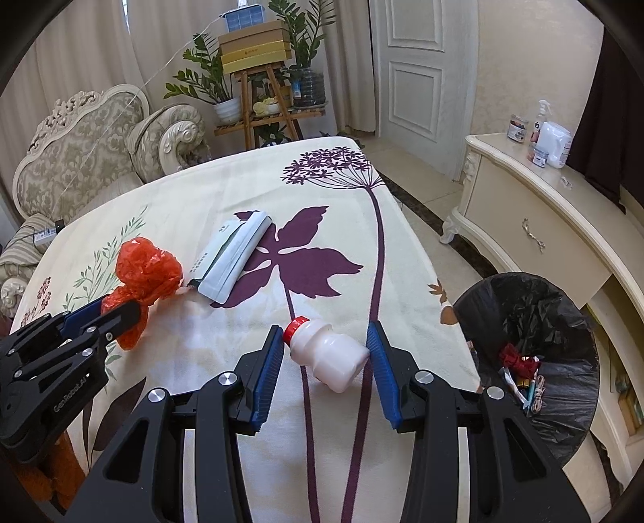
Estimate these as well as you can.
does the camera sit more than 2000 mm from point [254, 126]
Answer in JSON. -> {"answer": false}
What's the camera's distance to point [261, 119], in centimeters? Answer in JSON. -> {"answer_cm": 101.2}
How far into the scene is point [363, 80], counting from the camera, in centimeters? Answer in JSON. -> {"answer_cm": 149.1}
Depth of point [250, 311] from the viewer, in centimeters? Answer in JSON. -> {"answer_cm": 16.3}
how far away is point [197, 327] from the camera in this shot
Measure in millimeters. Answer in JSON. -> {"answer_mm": 158}
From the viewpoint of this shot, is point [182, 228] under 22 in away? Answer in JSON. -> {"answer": true}
